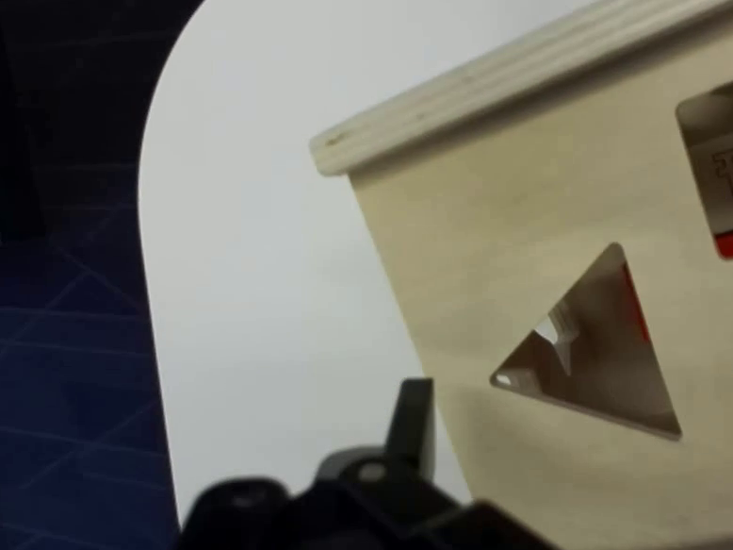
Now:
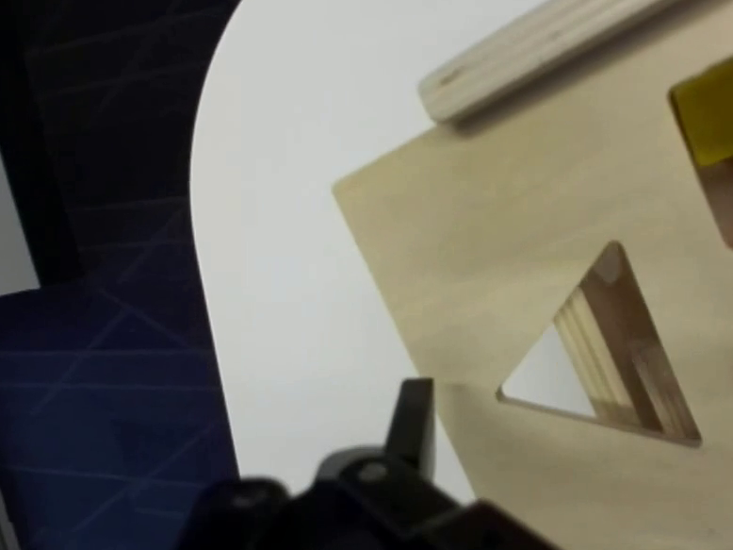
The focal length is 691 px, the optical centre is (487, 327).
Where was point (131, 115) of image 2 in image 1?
[104, 78]
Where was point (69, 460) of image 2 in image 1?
[18, 418]
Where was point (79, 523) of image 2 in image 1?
[25, 481]
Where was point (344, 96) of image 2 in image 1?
[285, 109]
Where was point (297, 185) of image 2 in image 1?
[238, 186]
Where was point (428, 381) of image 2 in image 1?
on the gripper
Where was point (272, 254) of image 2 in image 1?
[211, 247]
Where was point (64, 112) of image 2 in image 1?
[36, 68]
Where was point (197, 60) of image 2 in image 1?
[175, 29]
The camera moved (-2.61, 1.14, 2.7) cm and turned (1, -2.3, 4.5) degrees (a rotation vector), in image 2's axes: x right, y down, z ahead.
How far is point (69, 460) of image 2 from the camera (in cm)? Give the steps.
Same point in image 1: (18, 418)
Lens distortion: small
Corrected for the turn = (18, 418) rotated by (-1, 2.3, -4.5) degrees = (65, 462)
Disparity in x = 65 − 69 = -4 px, too small to triangulate
Depth ≈ 171.8 cm
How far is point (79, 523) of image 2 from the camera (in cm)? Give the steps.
Same point in image 1: (25, 481)
Lens distortion: small
Corrected for the turn = (25, 481) rotated by (-1, 2.3, -4.5) degrees = (76, 524)
Disparity in x = 76 − 79 = -3 px, too small to triangulate
Depth ≈ 177.8 cm
